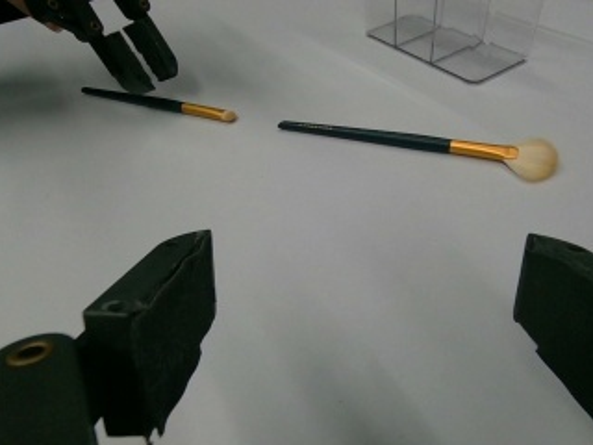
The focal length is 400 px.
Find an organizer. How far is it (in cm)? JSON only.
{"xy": [469, 36], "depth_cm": 28.8}
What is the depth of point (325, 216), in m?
0.208
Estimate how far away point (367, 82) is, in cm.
29.8
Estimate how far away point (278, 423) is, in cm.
14.1
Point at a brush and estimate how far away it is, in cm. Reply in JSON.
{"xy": [529, 156], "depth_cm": 21.3}
